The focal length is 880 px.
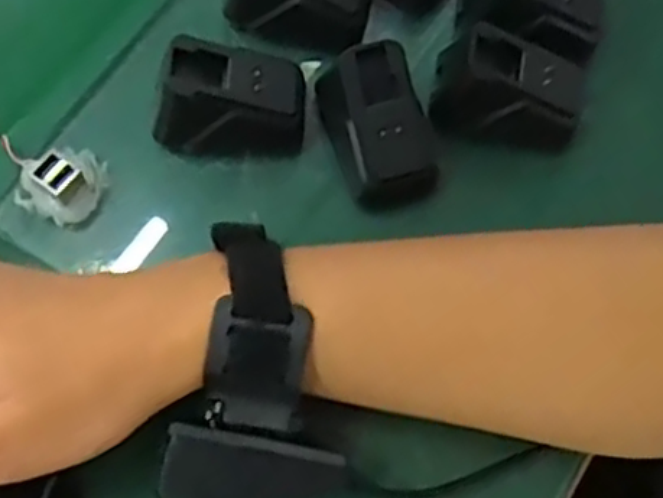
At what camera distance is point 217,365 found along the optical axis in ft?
1.020

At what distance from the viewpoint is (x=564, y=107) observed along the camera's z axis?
1.290 feet

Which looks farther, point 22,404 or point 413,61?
point 413,61

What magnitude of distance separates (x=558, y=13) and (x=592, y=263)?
13.1 cm

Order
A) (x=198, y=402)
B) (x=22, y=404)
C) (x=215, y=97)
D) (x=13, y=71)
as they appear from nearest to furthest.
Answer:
(x=22, y=404)
(x=198, y=402)
(x=215, y=97)
(x=13, y=71)

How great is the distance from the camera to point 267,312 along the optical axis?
1.015 ft

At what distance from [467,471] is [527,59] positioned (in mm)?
180

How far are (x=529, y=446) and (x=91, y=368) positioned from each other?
17.5 centimetres

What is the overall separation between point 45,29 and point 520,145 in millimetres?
237

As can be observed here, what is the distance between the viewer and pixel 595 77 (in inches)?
16.48

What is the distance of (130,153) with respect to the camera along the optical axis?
402 mm

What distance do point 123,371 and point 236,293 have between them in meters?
0.047

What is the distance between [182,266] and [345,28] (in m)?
0.151

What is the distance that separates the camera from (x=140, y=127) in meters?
0.407

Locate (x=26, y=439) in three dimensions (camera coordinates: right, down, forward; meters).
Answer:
(-0.098, 0.061, 0.287)

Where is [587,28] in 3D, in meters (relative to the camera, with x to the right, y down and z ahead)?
(0.119, -0.103, 0.401)

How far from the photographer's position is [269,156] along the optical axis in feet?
1.328

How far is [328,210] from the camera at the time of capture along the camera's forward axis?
40.1cm

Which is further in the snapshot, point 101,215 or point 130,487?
point 101,215

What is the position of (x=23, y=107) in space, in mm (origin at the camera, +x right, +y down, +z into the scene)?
(-142, -65, 405)

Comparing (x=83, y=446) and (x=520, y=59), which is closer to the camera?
(x=83, y=446)

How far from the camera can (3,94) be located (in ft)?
1.334

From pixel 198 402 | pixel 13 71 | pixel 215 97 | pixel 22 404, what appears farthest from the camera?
pixel 13 71
